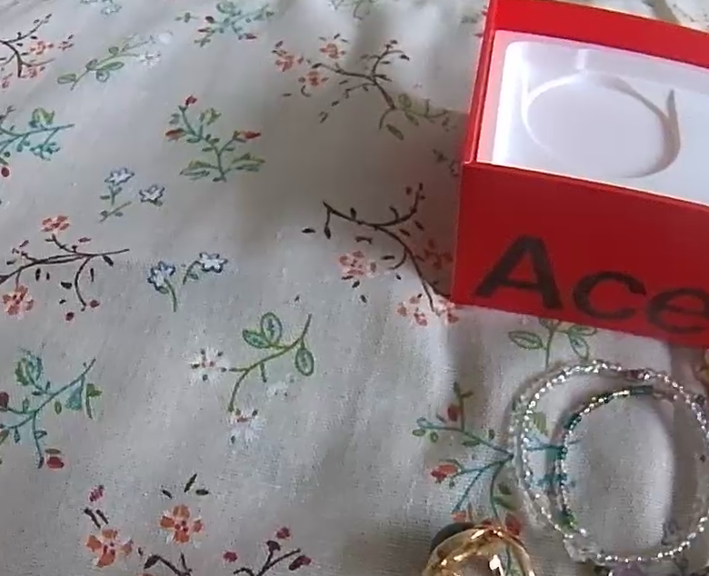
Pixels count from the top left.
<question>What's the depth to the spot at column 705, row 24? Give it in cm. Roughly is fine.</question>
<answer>31 centimetres</answer>
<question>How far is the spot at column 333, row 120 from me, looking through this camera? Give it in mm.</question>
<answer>247 millimetres</answer>
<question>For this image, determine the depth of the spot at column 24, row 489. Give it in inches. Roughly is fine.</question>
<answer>6 inches</answer>
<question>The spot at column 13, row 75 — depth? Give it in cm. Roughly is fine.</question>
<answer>28 centimetres</answer>
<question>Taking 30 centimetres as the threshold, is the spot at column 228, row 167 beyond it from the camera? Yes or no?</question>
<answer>no</answer>
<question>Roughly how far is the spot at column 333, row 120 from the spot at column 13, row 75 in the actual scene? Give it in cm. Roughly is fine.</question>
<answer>16 centimetres</answer>
